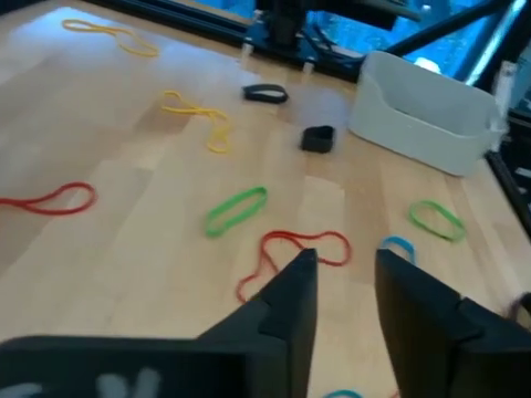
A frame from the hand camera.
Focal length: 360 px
Operator: I need the width of the white bin. No need to be exact. Tell me briefly.
Robot: To fit around the white bin, the fingers should spread 18 cm.
